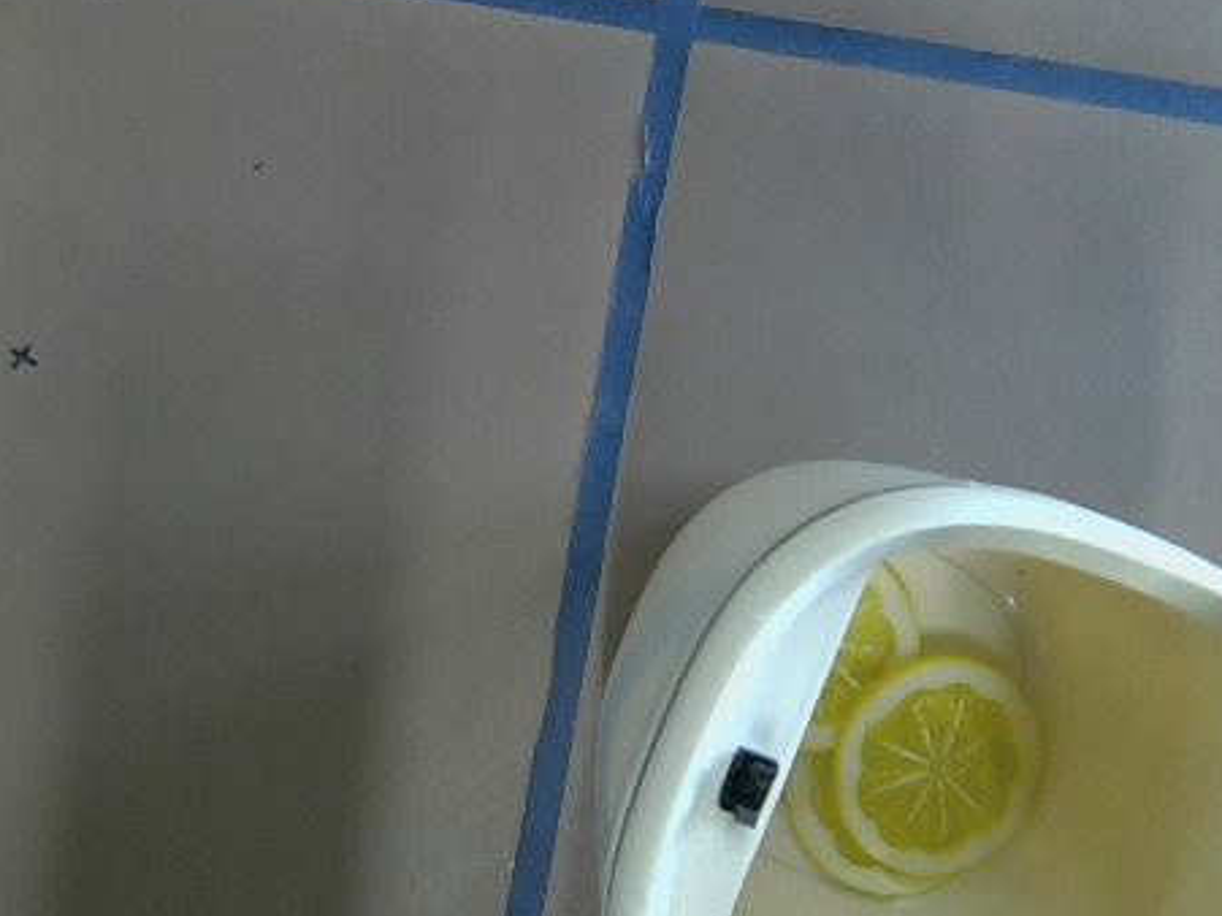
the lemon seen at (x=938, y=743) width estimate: 5.7 cm
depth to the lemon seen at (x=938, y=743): 34.5 cm
